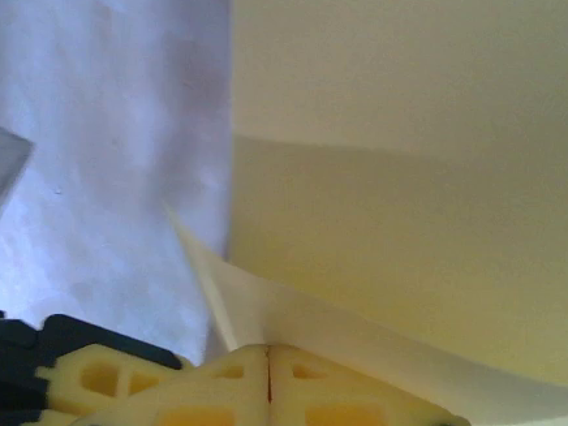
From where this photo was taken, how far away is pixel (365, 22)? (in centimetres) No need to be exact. 9
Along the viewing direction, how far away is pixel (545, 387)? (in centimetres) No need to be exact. 9
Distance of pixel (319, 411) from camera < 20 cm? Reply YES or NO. YES
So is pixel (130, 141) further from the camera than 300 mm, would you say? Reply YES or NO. NO
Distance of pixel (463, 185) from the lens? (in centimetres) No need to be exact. 9
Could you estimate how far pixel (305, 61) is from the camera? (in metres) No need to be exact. 0.10
